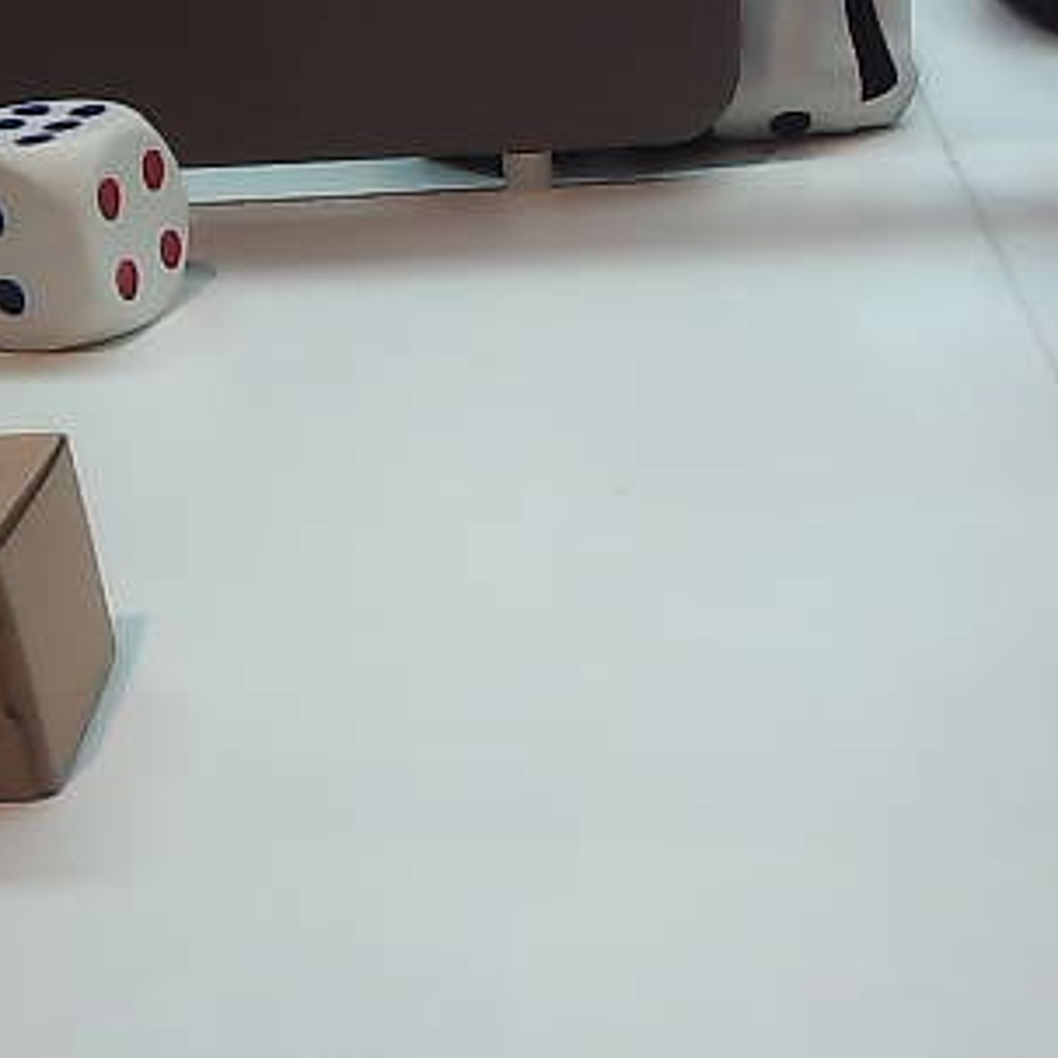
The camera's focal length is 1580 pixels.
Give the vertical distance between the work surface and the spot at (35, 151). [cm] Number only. 8.0
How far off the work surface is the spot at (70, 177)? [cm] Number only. 7.0
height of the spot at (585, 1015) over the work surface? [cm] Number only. 0.0
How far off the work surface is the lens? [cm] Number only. 23.4
